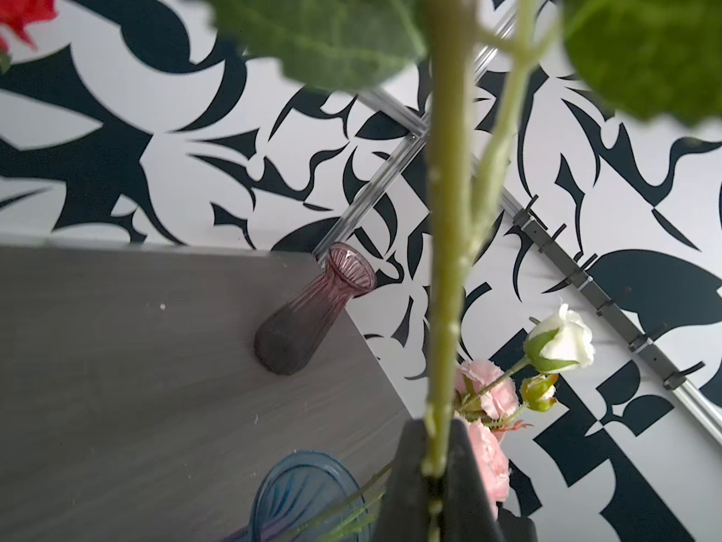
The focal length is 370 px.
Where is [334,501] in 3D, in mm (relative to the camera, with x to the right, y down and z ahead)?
(-18, 177, 333)

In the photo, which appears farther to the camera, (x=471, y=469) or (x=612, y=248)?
(x=612, y=248)

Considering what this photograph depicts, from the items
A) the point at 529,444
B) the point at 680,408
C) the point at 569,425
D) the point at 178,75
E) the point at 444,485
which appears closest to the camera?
the point at 444,485

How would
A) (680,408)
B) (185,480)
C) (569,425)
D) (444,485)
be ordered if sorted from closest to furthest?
(444,485) → (185,480) → (680,408) → (569,425)

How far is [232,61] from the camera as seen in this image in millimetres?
549

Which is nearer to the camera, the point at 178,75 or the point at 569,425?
the point at 178,75

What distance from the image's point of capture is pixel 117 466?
466 millimetres

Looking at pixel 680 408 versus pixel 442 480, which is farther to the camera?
pixel 680 408

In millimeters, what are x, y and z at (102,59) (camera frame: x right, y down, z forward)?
(-298, -236, 479)

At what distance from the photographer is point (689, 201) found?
0.562 m

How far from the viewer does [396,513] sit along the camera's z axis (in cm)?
7.1

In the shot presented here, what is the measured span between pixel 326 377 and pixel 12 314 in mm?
425

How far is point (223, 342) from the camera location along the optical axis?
65.3cm

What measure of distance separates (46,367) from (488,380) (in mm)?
480

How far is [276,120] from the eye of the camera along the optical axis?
0.666 meters

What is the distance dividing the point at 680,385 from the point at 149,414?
2.601 feet

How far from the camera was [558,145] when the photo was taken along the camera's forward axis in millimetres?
693

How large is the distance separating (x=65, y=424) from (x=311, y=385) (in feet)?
1.069

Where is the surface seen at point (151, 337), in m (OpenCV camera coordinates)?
(-0.281, 0.081, 0.585)

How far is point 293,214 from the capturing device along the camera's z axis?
0.880 meters

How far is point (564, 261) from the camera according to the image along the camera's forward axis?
66.1 centimetres
